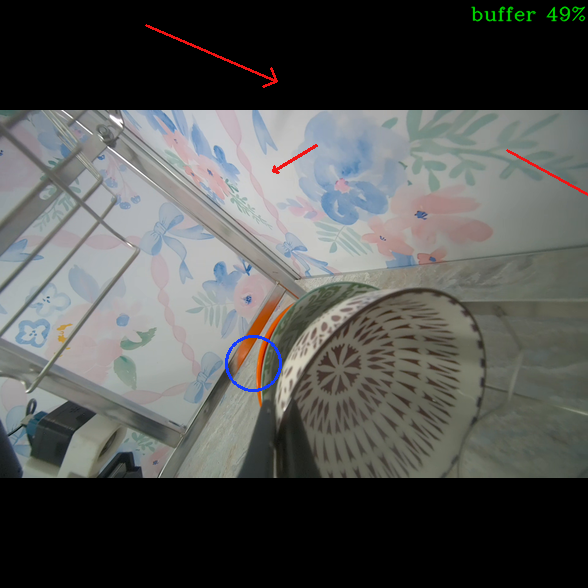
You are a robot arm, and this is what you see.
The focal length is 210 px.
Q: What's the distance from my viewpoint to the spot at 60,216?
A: The distance from the camera to the spot at 60,216 comes out to 48.5 cm.
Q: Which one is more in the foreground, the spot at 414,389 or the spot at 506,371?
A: Between the spot at 414,389 and the spot at 506,371, the one more in the foreground is the spot at 414,389.
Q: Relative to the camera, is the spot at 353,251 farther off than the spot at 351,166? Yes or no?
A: yes
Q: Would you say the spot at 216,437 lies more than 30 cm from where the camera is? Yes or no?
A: yes
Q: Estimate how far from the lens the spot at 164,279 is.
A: Relative to the camera, the spot at 164,279 sits at a depth of 56.6 cm.
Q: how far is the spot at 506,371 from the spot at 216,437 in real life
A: The Euclidean distance from the spot at 216,437 to the spot at 506,371 measures 52.1 cm.
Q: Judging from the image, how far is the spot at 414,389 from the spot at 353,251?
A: Measured point to point, the spot at 414,389 and the spot at 353,251 are 28.0 cm apart.
